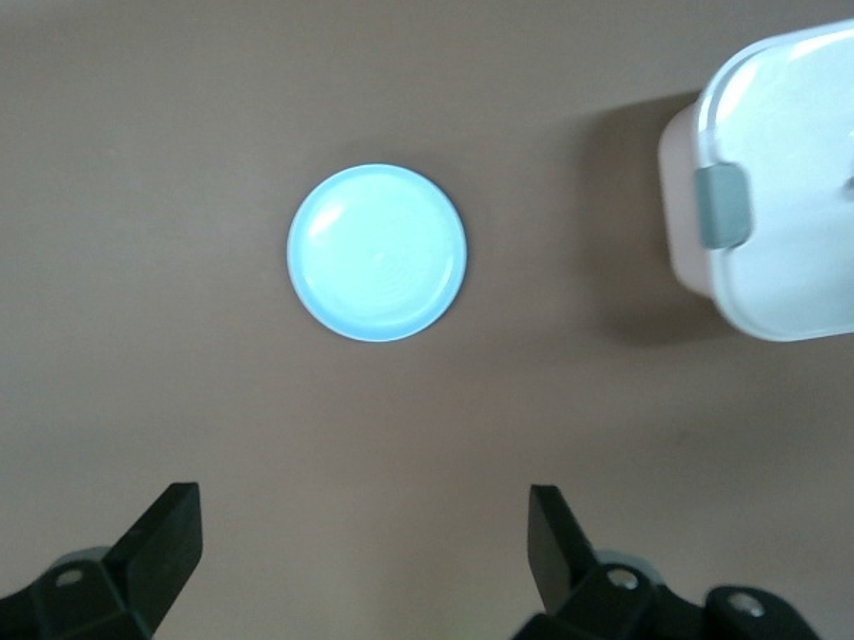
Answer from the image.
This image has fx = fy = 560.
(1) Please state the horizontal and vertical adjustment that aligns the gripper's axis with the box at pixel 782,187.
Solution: 12.2in to the right, then 5.2in up
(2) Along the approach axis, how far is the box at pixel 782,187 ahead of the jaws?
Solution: 11.0in
